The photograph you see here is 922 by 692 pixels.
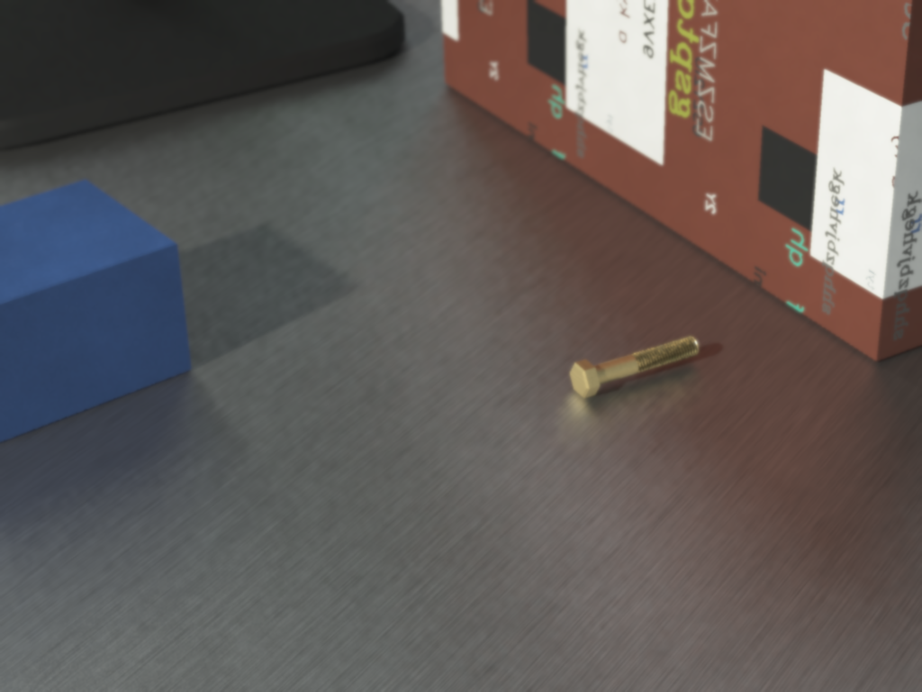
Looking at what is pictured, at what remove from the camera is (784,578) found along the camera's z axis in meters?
0.401

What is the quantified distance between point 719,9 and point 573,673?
192 millimetres

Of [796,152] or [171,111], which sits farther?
[171,111]

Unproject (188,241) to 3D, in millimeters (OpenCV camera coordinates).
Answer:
(-77, -30, 541)

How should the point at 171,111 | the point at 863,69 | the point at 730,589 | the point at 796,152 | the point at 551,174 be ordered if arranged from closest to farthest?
1. the point at 730,589
2. the point at 863,69
3. the point at 796,152
4. the point at 551,174
5. the point at 171,111

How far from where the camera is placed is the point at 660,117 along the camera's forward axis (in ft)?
1.730

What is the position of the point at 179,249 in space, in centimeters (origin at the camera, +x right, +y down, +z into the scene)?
(-7.9, -2.7, 53.7)

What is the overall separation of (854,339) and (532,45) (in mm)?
152

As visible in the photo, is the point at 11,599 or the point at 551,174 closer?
the point at 11,599

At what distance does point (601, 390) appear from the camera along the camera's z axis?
0.467m

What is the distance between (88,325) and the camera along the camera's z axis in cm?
45.6

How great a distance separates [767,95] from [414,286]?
0.106 meters

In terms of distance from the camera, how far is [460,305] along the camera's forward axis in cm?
50.5

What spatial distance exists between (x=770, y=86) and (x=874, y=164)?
4.0 cm

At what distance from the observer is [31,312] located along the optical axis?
0.444 m

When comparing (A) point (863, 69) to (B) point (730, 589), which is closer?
(B) point (730, 589)

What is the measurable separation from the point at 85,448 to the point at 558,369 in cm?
11.6

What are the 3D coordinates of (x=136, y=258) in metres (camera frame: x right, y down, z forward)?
(-0.077, -0.021, 0.456)

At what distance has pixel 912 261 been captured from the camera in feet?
1.525

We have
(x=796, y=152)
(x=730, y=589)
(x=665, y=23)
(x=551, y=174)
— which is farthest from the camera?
(x=551, y=174)

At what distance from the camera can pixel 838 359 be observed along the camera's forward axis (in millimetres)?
477

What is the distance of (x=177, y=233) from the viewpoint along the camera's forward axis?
1.788 feet

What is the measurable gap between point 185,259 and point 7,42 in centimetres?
16.1
